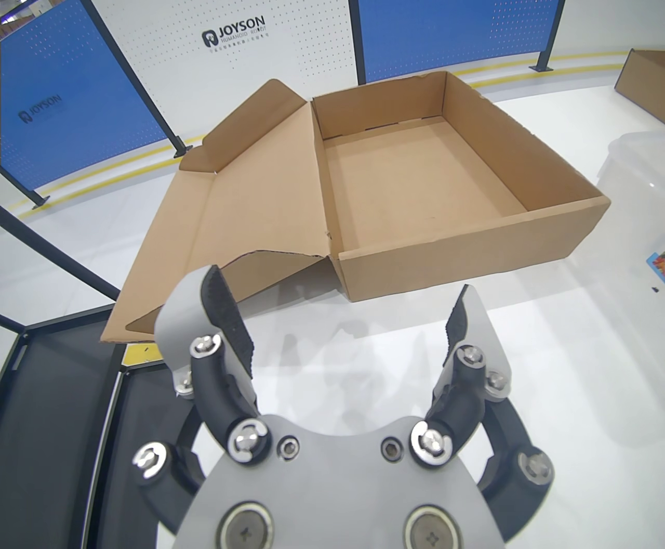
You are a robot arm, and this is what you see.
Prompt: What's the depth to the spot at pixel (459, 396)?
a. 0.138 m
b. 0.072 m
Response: b

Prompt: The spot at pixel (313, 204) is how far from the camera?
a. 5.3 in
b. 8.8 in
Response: b

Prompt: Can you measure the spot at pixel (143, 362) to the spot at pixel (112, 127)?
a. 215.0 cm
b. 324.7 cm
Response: a

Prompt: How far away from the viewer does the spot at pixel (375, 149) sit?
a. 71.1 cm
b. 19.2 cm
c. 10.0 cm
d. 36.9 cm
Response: d

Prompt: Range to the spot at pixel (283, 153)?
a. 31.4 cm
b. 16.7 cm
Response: a

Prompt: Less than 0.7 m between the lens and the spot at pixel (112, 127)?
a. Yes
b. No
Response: b

